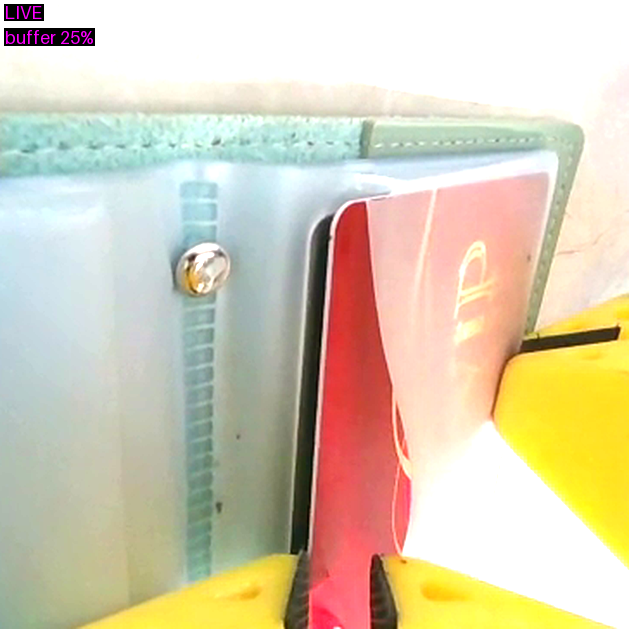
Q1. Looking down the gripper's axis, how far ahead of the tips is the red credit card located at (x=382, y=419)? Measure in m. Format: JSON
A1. {"result_m": 0.022}

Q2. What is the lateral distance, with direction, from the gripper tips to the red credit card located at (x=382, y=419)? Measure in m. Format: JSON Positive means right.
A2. {"right_m": 0.006}

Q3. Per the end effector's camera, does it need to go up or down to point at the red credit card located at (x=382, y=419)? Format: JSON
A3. {"result": "up"}

